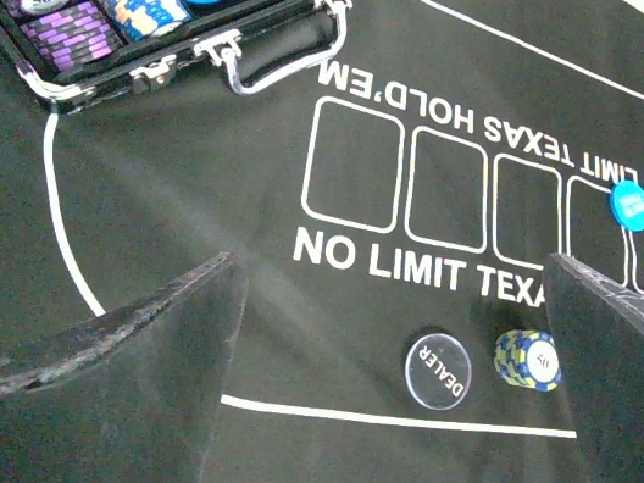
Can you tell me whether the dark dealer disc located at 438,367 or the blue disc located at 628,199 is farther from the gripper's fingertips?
the blue disc
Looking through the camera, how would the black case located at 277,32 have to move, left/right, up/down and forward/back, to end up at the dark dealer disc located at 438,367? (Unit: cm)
11.4 centimeters right, then 23.6 centimeters down, then 1.0 centimeters back
